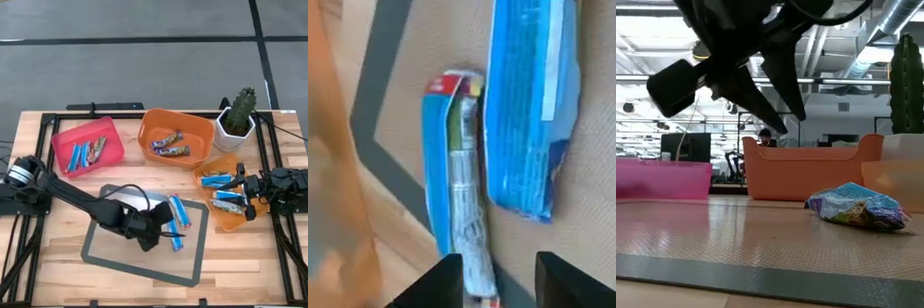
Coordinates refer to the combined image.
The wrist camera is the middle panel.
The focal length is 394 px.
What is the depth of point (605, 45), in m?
0.159
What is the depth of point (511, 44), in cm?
15.8
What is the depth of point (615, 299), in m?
0.076
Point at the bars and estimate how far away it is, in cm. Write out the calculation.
Position in the image: (494, 139)
Edges: (483, 98), (579, 103)
Span in pixels = √((579 − 483)² + (103 − 98)²) = 96 px
Real span ≈ 4.1 cm
Distance = focal length × real span / span in pixels = 394 × 4.1 / 96 = 16.8 cm
